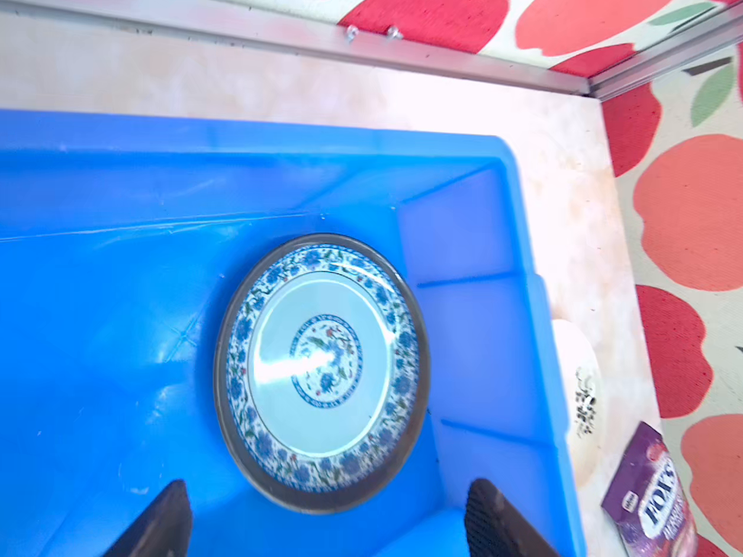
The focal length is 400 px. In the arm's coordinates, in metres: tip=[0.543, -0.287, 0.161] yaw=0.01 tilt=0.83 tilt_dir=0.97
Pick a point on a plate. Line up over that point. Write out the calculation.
Plate: at (321, 380)
Going straight down, the gripper lands at: (190, 419)
Gap right in the picture ≈ 0.075 m
Gap up in the picture ≈ 0.015 m
Picture right, in the arm's axes = (cos(yaw), sin(yaw)) = (cos(0.01), sin(0.01)) = (1.000, 0.010)
Picture up, in the arm's axes = (-sin(yaw), cos(yaw)) = (-0.010, 1.000)
Move = gap right × picture right + gap up × picture up = 0.075 × (1.000, 0.010) + 0.015 × (-0.010, 1.000) = (0.075, 0.016) m
Target = tip + move = (0.543, -0.287) + (0.075, 0.016) = (0.618, -0.271) m
Length of the move = √(0.075² + 0.016²) = 0.077 m
Lined up before moving (within 0.02 m)? 0.077 ≥ 0.02, so no
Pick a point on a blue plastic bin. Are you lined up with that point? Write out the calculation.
Blue plastic bin: at (9, 264)
Going straight down, the gripper lands at: (190, 419)
Gap right in the picture ≈ -0.080 m
Gap up in the picture ≈ 0.067 m
Picture right, in the arm's axes = (cos(yaw), sin(yaw)) = (cos(0.01), sin(0.01)) = (1.000, 0.010)
Picture up, in the arm's axes = (-sin(yaw), cos(yaw)) = (-0.010, 1.000)
Move = gap right × picture right + gap up × picture up = -0.080 × (1.000, 0.010) + 0.067 × (-0.010, 1.000) = (-0.081, 0.066) m
Target = tip + move = (0.543, -0.287) + (-0.081, 0.066) = (0.462, -0.221) m
Length of the move = √((-0.081)² + 0.066²) = 0.104 m
Lined up (within 0.02 m)? 0.104 ≥ 0.02, so no
